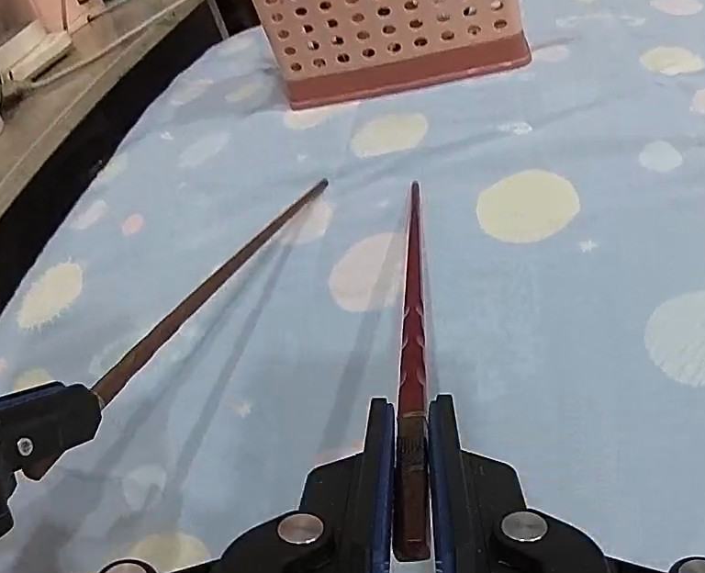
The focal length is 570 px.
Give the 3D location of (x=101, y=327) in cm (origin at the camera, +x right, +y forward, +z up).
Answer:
(-15.0, 31.6, -2.4)

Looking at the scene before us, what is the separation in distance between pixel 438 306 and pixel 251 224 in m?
0.137

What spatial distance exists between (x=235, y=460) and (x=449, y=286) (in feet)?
0.397

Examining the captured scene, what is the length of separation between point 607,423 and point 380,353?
0.324 feet

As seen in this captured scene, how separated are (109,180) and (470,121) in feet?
0.985

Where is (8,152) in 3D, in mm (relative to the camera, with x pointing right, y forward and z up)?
(-300, 418, 112)

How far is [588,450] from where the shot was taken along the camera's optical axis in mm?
182

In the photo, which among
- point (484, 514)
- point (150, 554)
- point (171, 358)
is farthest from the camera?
point (171, 358)

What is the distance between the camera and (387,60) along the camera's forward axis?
1.237 ft

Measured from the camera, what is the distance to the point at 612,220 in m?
0.247

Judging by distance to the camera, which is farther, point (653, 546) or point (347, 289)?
point (347, 289)

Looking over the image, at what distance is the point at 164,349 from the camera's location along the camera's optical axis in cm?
28.7

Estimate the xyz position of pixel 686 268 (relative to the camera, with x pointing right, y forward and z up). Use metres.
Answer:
(0.143, 0.215, 0.007)

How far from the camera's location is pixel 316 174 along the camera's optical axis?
347mm

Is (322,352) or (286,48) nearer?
(322,352)

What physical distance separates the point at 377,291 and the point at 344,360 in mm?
39

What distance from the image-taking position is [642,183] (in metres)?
0.256

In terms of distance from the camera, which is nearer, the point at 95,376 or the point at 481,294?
the point at 481,294

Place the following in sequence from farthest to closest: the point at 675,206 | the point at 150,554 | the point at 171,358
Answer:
the point at 171,358 → the point at 675,206 → the point at 150,554

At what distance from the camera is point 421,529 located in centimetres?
10.6

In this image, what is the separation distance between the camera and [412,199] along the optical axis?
0.967 feet

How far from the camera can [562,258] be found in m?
0.242

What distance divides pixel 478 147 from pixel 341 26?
5.44 inches
